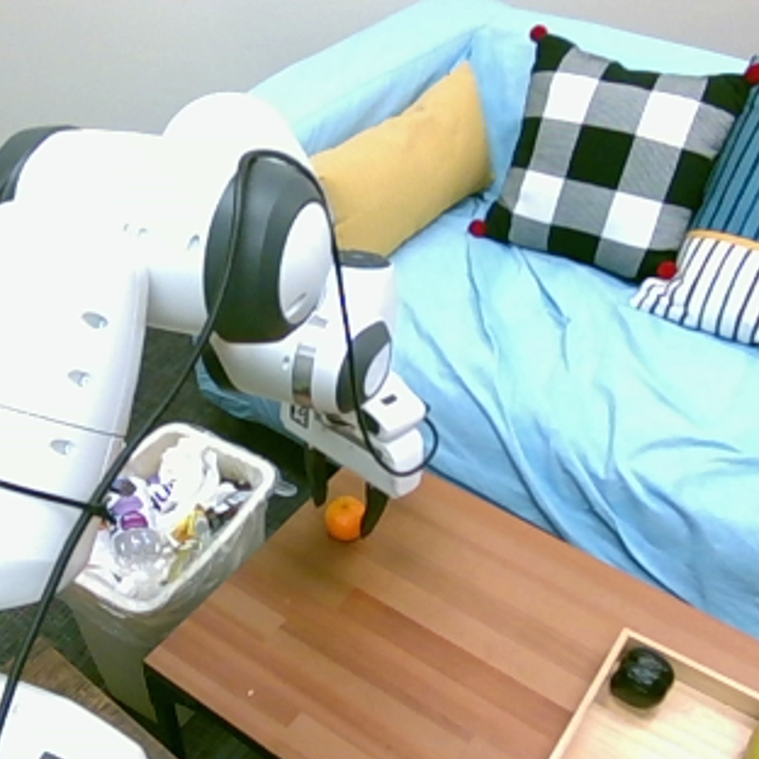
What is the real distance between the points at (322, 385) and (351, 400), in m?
0.032
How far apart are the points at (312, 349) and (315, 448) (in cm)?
25.8
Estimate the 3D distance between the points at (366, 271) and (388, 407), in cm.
15.3
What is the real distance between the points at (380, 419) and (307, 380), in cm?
12.5
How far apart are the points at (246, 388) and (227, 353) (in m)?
0.047
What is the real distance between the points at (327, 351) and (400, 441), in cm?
16.7
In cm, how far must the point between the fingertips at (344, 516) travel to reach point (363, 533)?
4.7
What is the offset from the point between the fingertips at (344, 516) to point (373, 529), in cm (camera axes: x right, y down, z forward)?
3.3, 1.4, -3.6
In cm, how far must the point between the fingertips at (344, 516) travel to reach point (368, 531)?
5.2
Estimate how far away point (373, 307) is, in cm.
95.9
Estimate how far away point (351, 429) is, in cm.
109.0
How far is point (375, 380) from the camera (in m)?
0.950
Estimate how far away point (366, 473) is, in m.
1.097
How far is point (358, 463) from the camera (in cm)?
110.1
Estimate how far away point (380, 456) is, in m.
1.069
